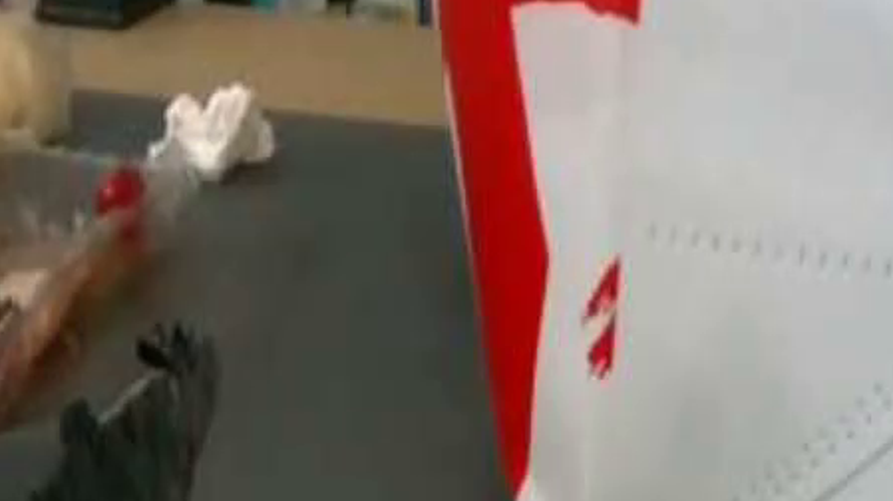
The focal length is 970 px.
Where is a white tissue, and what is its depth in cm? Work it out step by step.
Location: (215, 132)
Edges: (150, 148), (269, 124)
Apparent size = sqrt((269 - 150)^2 + (148 - 124)^2) = 121 px
Physical size ≈ 6.1 cm
Depth = focal length * physical size / apparent size = 970 * 6.1 / 121 = 48.9 cm
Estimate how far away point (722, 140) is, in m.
0.21
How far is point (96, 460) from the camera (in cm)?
9.2
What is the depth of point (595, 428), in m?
0.23
